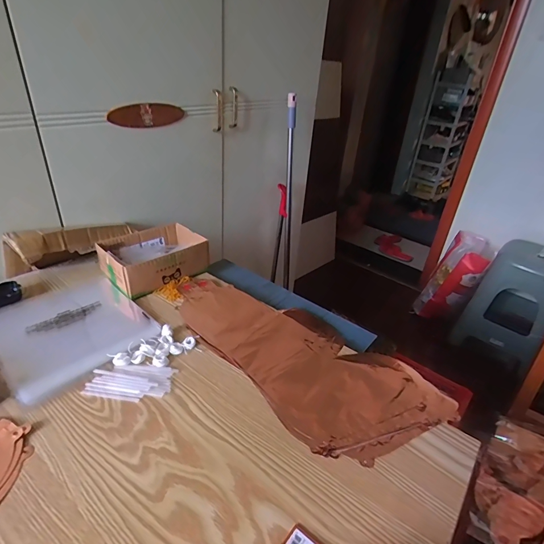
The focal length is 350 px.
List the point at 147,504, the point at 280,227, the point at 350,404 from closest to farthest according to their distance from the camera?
the point at 147,504, the point at 350,404, the point at 280,227

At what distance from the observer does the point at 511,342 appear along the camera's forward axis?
6.088 feet

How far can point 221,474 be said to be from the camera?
0.398 m

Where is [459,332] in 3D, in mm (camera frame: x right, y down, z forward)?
(1027, 329, 1931)

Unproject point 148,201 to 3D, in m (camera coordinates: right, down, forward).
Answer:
(-0.322, -0.185, 0.921)

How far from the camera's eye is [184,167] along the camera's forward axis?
3.125 ft

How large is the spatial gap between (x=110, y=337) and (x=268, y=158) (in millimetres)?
851

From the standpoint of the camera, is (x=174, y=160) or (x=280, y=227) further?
(x=280, y=227)

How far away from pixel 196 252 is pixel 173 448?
387mm

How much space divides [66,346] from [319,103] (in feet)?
8.663

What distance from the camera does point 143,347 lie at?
53.5 centimetres

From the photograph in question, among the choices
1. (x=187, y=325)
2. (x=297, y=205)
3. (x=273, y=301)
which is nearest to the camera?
(x=187, y=325)

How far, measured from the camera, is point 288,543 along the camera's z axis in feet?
1.124

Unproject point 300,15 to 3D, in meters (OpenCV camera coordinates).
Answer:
(0.094, -0.859, 1.182)

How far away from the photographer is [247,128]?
3.701ft

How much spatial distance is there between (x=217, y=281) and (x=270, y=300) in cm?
12.0

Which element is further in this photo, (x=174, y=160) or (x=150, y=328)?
(x=174, y=160)

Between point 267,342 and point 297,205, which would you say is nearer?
point 267,342

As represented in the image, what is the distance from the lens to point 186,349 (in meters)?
0.555

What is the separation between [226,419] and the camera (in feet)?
1.503

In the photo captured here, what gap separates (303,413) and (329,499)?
10.5 cm

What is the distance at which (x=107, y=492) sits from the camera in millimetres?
373

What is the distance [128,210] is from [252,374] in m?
0.586
